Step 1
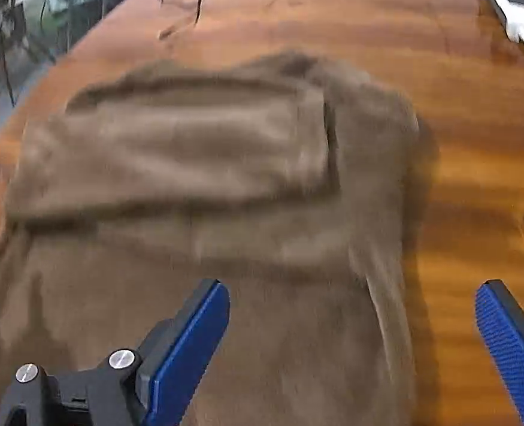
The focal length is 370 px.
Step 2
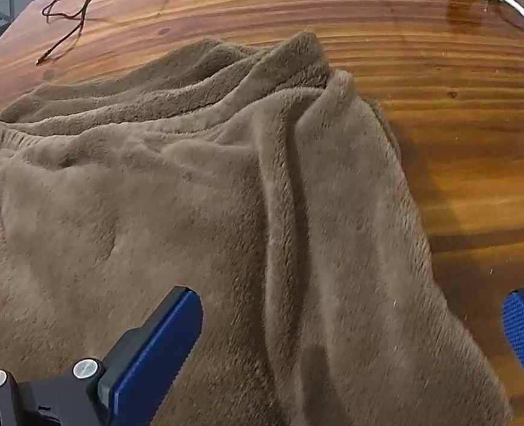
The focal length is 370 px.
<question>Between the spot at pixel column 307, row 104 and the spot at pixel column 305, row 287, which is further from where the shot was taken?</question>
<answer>The spot at pixel column 307, row 104</answer>
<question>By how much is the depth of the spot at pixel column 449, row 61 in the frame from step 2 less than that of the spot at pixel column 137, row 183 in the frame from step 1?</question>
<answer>6.5 cm</answer>
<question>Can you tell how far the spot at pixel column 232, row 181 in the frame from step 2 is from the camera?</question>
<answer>19.2 cm</answer>
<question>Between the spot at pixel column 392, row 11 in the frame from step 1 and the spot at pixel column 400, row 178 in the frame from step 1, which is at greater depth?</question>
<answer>The spot at pixel column 392, row 11 in the frame from step 1</answer>
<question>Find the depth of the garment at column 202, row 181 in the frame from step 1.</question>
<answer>31.8 cm</answer>
